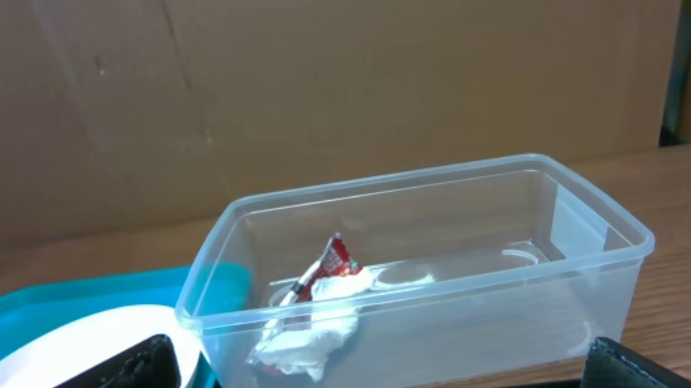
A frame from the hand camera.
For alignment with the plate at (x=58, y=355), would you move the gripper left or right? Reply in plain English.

To bring the tool in line with the plate at (x=58, y=355), nudge it left.

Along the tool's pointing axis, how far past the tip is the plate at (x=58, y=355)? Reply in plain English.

Depth-wise, along the approach, the plate at (x=58, y=355) lies in front of the fingers by 8.0 inches.

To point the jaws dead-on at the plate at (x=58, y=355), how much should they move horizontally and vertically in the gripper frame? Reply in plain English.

Aligning the claw with the plate at (x=58, y=355) in the gripper's own frame takes 11.0 inches left and 7.9 inches down.

